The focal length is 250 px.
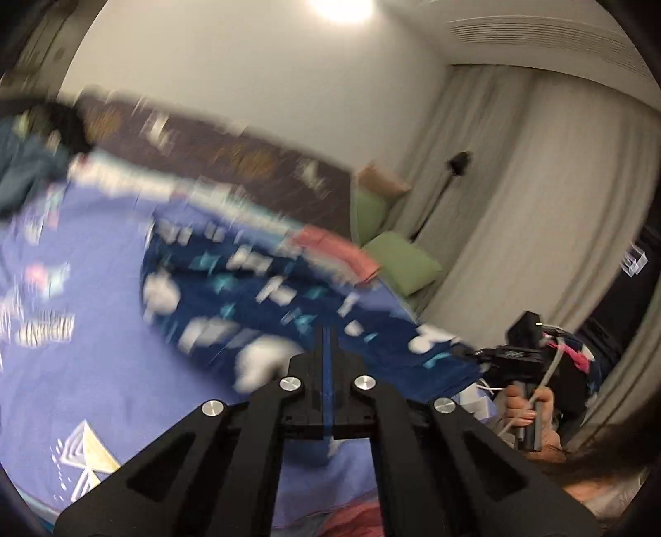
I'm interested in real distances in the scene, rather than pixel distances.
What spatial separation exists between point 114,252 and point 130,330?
25.1cm

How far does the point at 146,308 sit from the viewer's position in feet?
1.000

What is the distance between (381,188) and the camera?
1.781 m

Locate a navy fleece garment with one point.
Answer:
(255, 296)

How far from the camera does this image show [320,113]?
148.0cm

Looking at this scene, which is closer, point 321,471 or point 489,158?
point 321,471

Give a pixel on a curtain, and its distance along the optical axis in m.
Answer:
[536, 206], 1.036 m

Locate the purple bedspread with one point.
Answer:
(82, 371)

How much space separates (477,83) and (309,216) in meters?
1.727

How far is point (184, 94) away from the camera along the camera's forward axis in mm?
1061

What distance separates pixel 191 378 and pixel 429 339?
333mm

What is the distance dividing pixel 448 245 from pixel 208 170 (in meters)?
1.479

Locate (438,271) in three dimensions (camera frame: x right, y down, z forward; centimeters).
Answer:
(65.5, 1.9, 139.8)

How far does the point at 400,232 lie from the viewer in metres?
1.855

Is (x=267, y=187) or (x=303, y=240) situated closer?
(x=303, y=240)

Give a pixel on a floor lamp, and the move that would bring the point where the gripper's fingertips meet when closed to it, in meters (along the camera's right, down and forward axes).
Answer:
(455, 165), offset (0.778, -0.659, 1.187)

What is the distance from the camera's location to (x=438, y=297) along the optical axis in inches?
58.59

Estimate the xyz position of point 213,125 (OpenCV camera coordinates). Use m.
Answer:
(-0.651, -0.813, 1.183)

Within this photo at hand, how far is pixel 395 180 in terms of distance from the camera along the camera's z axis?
5.870 feet

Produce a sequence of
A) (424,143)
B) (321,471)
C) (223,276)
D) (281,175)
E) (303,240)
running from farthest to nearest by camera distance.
(424,143) > (281,175) > (303,240) > (223,276) > (321,471)

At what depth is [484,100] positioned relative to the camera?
51.34 inches
